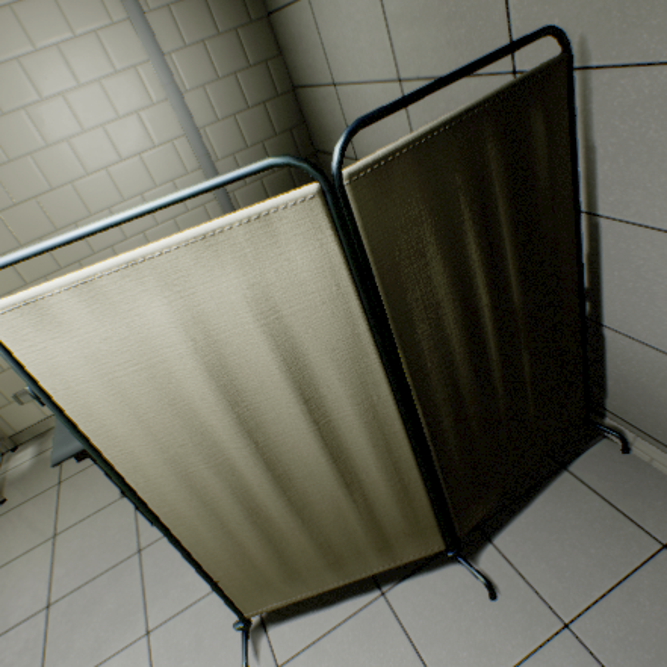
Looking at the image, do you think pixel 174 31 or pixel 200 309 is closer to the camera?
pixel 200 309

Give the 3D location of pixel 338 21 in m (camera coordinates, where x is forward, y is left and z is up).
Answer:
(2.67, -0.03, 1.71)

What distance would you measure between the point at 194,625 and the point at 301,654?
0.56 metres

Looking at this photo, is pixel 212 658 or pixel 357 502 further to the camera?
pixel 212 658

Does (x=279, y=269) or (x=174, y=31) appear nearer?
(x=279, y=269)

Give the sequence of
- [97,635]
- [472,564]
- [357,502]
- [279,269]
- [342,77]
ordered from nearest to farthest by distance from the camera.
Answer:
[279,269]
[357,502]
[472,564]
[97,635]
[342,77]

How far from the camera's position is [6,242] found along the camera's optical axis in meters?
3.42

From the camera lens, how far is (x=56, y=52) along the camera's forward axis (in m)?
3.13

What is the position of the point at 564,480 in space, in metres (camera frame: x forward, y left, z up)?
(2.16, -1.06, -0.67)

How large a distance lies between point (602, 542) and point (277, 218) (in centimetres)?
180

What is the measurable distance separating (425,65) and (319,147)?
1787 millimetres

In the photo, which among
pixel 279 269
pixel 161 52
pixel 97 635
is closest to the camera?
pixel 279 269

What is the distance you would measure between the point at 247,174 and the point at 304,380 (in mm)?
592

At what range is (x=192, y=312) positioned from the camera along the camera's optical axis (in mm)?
1248

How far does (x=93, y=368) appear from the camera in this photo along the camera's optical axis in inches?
50.7

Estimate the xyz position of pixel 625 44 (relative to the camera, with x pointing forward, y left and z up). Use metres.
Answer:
(1.33, -0.82, 0.81)

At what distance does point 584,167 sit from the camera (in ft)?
5.44

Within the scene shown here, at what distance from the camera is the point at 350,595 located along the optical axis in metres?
2.07

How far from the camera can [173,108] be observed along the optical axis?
3453 millimetres

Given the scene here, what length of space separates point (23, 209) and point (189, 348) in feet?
9.39

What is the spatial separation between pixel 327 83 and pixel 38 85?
6.01 ft

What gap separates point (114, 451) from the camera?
1.45 metres

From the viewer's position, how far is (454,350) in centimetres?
154
